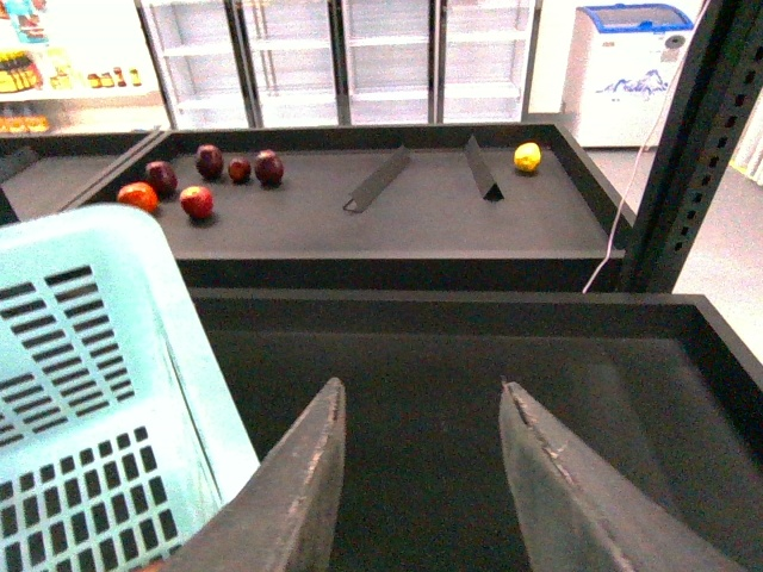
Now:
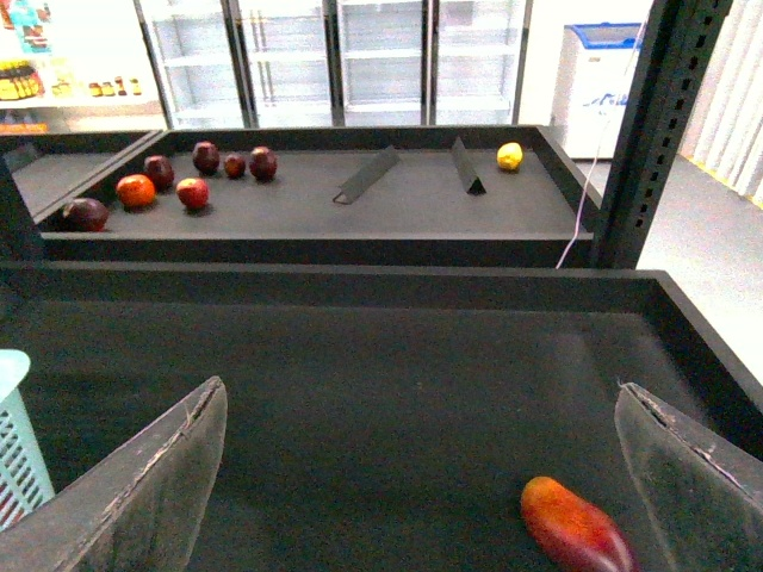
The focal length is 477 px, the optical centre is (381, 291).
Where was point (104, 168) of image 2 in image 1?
[104, 175]
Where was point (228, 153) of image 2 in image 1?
[232, 156]
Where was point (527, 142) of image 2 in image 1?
[545, 141]
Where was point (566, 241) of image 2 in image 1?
[597, 260]
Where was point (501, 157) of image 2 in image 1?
[518, 159]
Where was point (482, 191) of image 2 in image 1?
[499, 196]
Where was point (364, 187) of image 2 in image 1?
[375, 193]
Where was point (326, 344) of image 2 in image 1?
[343, 378]
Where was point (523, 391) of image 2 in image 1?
hidden
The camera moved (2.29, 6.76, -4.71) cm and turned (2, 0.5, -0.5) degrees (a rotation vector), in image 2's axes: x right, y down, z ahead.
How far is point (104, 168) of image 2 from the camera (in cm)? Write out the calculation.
In image 1: (104, 175)
Lens distortion: small
Corrected for the turn = (104, 175) rotated by (-2, -0.5, 0.5) degrees = (102, 190)
Shift in y = 190 - 168 = 22 px
Pixels from centre = 190 - 291 = -101 px
Depth = (focal length * move down - pixels from centre * move ahead) / shift = (477 * 6.76 - (-101) * (-4.71)) / 22 = (3224.52 - 475.71) / 22 = 2748.81 / 22 = 124.9 cm
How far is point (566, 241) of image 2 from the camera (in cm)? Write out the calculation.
In image 1: (597, 260)
Lens distortion: small
Corrected for the turn = (597, 260) rotated by (-2, -0.5, 0.5) degrees = (592, 279)
Shift in y = 279 - 241 = 38 px
Pixels from centre = 279 - 291 = -12 px
Depth = (focal length * move down - pixels from centre * move ahead) / shift = (477 * 6.76 - (-12) * (-4.71)) / 38 = (3224.52 - 56.52) / 38 = 3168 / 38 = 83.4 cm
